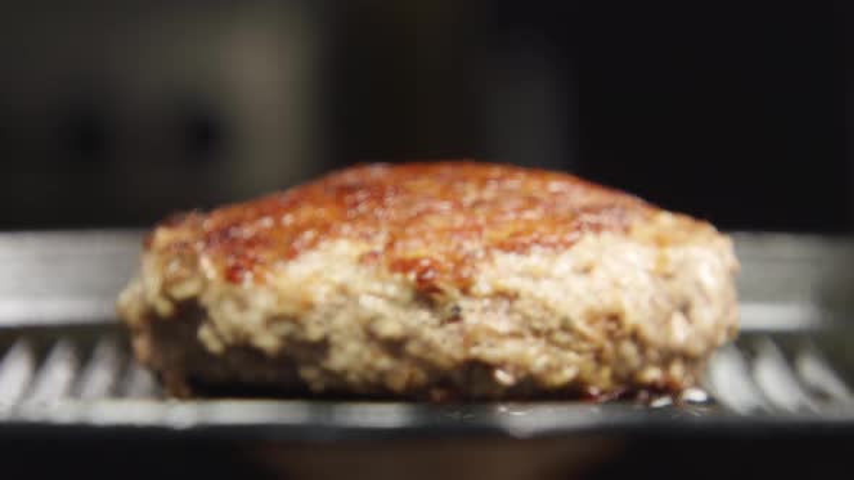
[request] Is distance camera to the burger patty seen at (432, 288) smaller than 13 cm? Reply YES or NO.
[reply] NO
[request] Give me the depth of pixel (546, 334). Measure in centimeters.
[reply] 28.4
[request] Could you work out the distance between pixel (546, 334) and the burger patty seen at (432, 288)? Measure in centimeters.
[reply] 2.1
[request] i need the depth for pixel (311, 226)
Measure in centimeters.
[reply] 30.2
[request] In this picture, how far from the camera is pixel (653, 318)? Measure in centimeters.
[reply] 29.0
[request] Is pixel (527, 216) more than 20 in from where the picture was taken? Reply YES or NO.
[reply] NO
